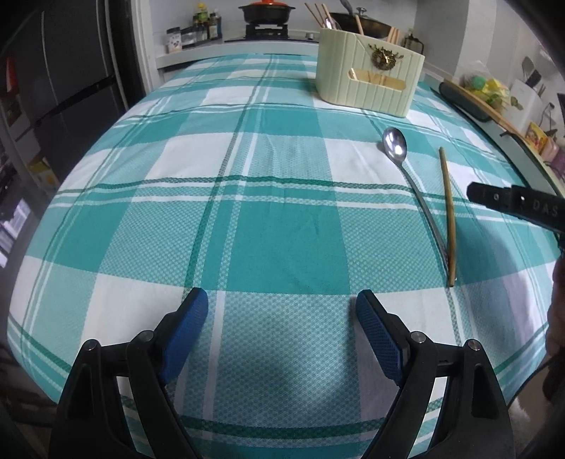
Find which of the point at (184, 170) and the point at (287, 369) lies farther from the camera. Comparing how far the point at (184, 170) and the point at (287, 369) are from the camera, the farther is the point at (184, 170).
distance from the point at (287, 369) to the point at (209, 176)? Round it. From the point at (287, 369) to the point at (209, 176) it is 16 cm.
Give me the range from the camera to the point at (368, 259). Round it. The point at (368, 259) has a depth from the camera of 13 cm.
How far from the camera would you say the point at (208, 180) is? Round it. The range from the camera to the point at (208, 180) is 17 cm.
